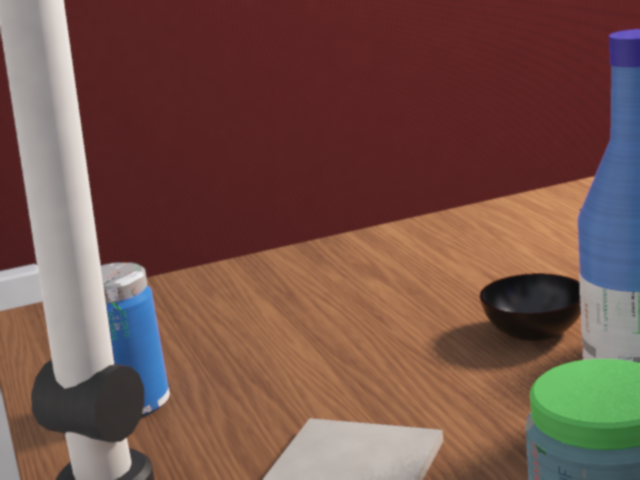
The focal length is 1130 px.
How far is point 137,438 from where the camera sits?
0.90m

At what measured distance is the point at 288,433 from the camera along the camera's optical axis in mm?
883

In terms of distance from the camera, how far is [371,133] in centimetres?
362.4

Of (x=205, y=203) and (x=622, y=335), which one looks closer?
(x=622, y=335)

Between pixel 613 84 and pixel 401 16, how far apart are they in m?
2.88

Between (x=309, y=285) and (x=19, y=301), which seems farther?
(x=19, y=301)

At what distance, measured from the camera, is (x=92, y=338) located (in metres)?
0.75

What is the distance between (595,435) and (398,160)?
3130mm

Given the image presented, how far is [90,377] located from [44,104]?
0.18 meters

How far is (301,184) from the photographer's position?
12.102 feet

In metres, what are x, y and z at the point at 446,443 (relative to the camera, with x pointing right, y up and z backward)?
(0.094, -0.151, -0.842)

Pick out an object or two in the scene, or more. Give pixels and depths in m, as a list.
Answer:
- bowl (532, 300): 1.037 m

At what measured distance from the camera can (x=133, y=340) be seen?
911 mm

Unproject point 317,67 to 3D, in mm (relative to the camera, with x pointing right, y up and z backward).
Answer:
(-8, 542, -3559)

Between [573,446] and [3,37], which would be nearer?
[573,446]

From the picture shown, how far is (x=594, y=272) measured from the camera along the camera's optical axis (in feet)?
2.32

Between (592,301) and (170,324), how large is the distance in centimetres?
51.8

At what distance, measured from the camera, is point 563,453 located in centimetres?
55.3
